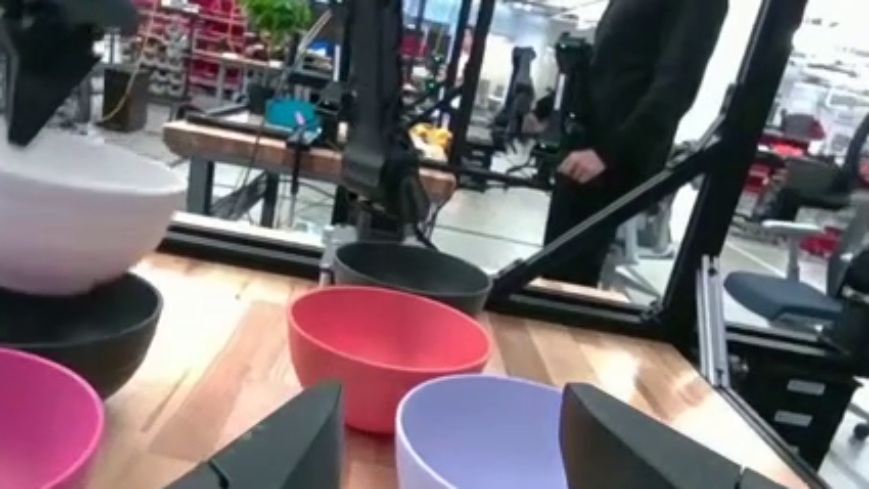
### Is the white bowl at (31,193) leftward or rightward of the gripper?
A) left B) right
A

### What is the depth gap between the gripper fingertips and the white bowl at (31,193), along the approach direction only?
A) 27.7 cm B) 15.0 cm C) 8.1 cm
A

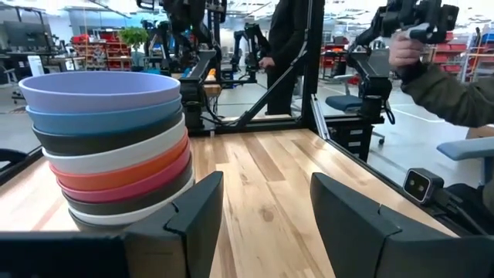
### Is the lavender bowl at (100,86) leftward or rightward of the gripper?
A) left B) right
A

### What is the depth gap between the gripper fingertips and the lavender bowl at (100,86), along the approach direction only?
A) 22.0 cm B) 4.7 cm C) 10.2 cm
A

